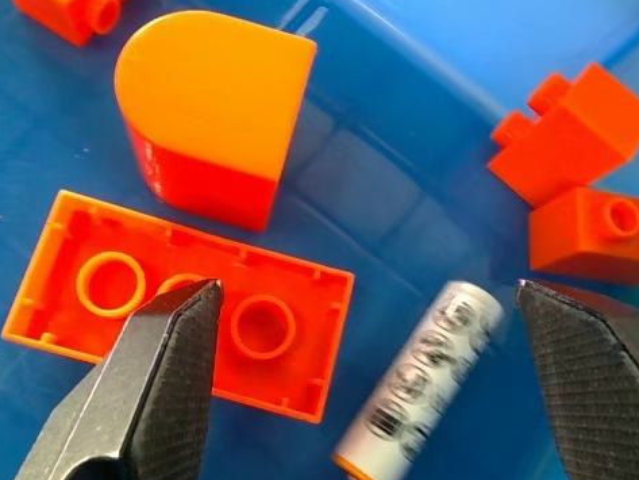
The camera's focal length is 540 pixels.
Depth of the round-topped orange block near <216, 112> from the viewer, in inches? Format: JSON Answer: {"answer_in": 4.3}
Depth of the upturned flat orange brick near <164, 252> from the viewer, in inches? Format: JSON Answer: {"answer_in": 4.6}
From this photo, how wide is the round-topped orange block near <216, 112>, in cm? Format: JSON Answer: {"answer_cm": 3.7}
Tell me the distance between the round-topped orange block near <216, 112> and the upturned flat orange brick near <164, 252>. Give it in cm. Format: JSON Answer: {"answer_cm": 3.2}
